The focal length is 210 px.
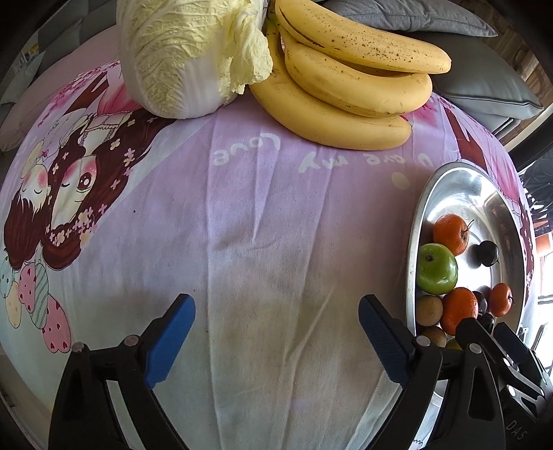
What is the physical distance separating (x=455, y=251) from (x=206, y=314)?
0.623ft

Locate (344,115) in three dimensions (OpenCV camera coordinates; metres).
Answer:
(0.054, -0.096, 0.141)

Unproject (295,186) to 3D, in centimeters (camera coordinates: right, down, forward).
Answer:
(1.4, -3.7, 14.9)

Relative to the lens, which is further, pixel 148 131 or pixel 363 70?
pixel 148 131

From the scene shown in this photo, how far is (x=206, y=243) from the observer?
0.13 metres

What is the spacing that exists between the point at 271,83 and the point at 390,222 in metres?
0.14

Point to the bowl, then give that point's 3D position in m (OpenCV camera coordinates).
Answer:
(416, 242), at (0.090, 0.003, 0.114)

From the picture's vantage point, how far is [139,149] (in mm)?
150

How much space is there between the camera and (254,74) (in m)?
0.09

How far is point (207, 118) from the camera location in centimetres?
16.1

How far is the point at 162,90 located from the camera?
0.11 metres

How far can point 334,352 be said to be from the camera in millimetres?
122

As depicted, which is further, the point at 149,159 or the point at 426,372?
the point at 149,159

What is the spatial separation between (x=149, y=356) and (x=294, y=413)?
0.355 feet

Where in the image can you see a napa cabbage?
(186, 56)

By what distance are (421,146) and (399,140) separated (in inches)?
1.79

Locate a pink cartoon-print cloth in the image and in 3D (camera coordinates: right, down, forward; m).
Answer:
(259, 225), at (-0.011, -0.009, 0.140)

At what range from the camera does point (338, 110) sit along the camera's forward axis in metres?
0.14

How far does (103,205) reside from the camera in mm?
135
